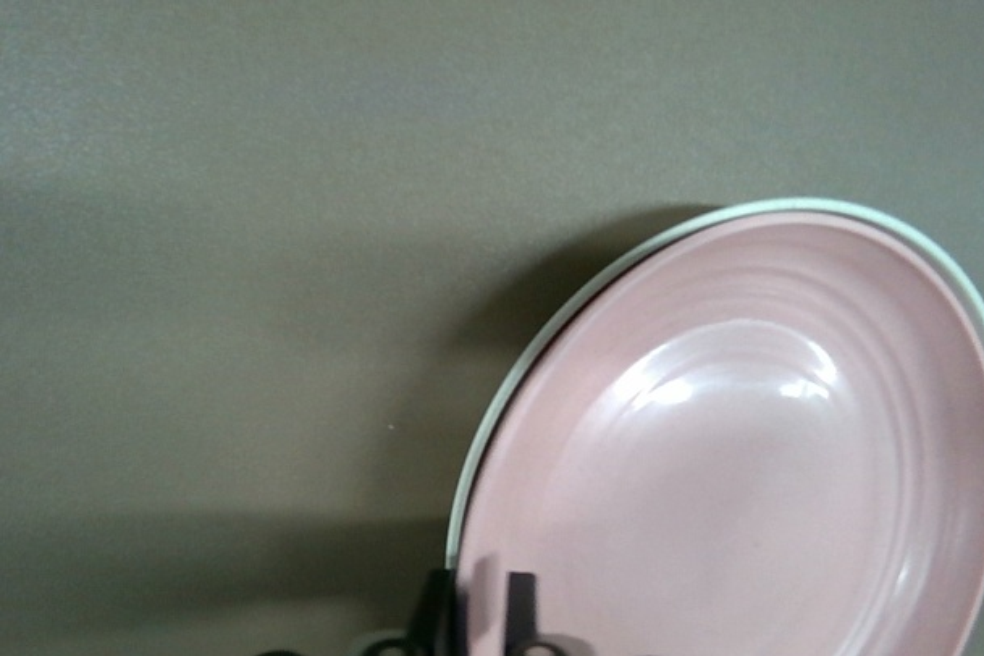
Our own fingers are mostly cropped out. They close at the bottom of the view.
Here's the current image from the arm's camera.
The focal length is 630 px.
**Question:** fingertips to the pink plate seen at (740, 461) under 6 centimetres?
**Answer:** no

